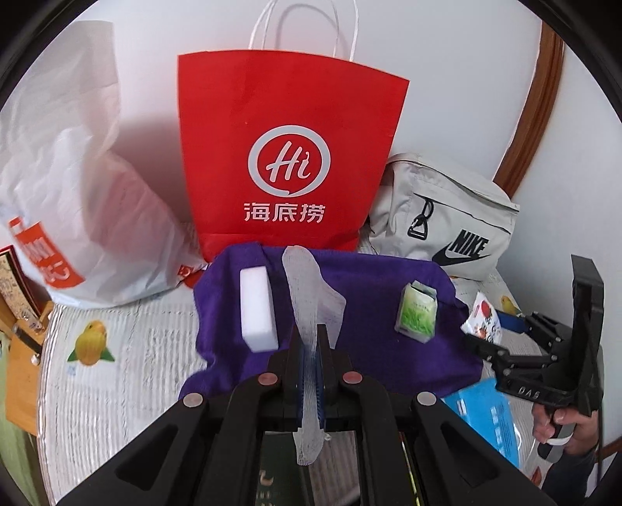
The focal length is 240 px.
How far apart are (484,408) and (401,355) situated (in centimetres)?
13.4

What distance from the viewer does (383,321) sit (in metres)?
0.306

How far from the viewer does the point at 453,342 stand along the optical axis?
0.941 ft

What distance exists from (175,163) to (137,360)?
0.912 feet

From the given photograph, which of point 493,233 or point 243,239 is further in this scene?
point 493,233

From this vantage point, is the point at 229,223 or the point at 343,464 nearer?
the point at 343,464

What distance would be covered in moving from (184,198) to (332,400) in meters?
0.375

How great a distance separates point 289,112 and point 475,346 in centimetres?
28.3

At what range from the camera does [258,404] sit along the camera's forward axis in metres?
0.062

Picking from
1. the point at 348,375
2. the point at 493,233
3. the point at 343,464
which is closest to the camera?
the point at 348,375

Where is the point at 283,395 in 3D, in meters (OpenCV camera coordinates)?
(-0.008, 0.041, 0.071)

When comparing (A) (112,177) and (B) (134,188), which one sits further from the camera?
(B) (134,188)

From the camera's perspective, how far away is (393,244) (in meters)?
0.359

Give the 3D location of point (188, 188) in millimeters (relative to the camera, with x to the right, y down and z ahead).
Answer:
(-133, -91, 234)

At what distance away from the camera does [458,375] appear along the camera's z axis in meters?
0.251

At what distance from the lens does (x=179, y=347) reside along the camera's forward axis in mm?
239

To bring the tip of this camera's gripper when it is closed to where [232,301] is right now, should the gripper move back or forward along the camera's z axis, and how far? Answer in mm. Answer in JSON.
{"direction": "forward", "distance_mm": 143}

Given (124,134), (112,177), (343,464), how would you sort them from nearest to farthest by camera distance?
(112,177) → (343,464) → (124,134)

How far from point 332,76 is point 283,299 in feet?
0.848

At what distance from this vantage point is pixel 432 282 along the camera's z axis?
0.342 m

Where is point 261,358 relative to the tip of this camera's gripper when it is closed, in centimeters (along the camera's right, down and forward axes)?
(-5.0, 6.2, 11.7)

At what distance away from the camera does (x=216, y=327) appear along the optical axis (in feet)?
0.759

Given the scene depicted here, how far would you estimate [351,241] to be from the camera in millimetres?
339

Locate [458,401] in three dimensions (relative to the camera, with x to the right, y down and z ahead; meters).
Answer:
(0.169, 0.146, 0.197)

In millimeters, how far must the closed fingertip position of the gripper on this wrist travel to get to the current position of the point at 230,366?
133

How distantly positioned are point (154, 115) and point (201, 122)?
0.145m

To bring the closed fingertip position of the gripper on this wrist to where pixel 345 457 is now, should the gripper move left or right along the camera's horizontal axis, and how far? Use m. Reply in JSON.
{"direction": "right", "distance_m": 0.040}
